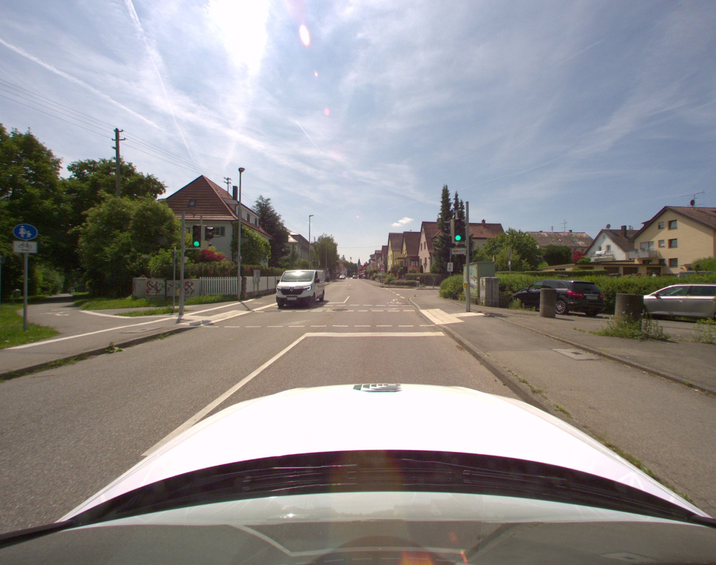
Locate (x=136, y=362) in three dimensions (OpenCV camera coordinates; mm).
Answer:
(-4253, 1523, 5901)

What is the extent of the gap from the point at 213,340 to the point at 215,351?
4.99 feet

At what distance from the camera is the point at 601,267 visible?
3930 cm

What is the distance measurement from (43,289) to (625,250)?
98960 mm

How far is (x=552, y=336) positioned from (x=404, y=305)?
1014 centimetres

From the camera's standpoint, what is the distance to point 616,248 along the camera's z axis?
51.8 m

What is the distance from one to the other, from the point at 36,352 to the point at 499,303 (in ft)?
49.5

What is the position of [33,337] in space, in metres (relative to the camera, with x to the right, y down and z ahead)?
(-8.29, 1.38, 7.98)

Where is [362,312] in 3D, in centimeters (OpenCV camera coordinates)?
(25, 131, 1303)

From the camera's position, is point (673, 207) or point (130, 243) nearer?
point (130, 243)

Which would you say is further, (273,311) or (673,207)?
(673,207)

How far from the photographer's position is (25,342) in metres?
7.18

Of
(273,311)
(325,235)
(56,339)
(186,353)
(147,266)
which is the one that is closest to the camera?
(186,353)

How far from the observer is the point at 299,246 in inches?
2586

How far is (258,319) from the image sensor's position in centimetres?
1166

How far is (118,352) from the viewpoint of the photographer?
6663mm

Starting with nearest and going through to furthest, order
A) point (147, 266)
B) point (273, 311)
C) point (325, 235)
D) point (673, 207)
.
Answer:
point (273, 311)
point (147, 266)
point (673, 207)
point (325, 235)

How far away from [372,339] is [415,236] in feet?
206

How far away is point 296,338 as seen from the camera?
7.76 meters

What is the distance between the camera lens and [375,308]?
47.6 feet

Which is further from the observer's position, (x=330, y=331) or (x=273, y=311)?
(x=273, y=311)

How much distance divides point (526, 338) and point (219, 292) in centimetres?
1734

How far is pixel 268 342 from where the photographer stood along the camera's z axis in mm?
7296
